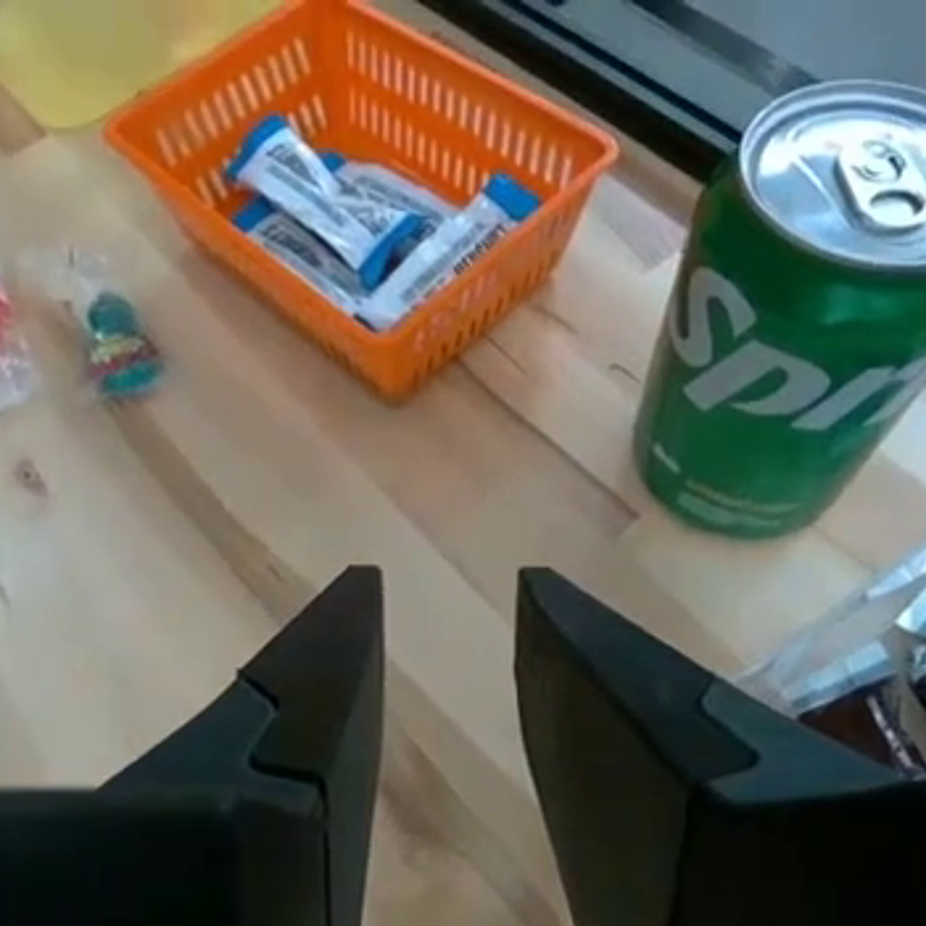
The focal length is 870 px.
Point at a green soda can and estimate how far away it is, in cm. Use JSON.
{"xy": [845, 254], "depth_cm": 16.6}
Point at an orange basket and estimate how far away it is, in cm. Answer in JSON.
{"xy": [386, 101], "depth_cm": 34.7}
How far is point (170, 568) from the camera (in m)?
0.284
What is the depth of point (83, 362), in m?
0.331
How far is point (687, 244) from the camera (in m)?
0.203
